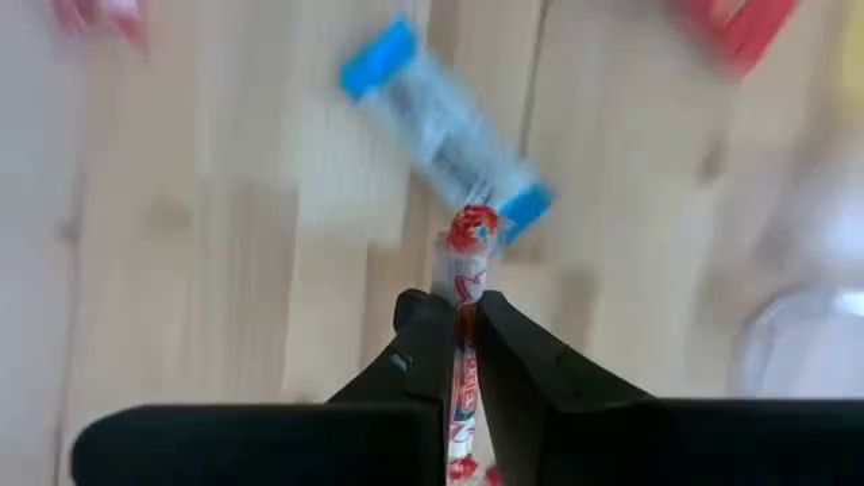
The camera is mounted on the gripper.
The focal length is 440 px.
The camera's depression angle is 82 degrees.
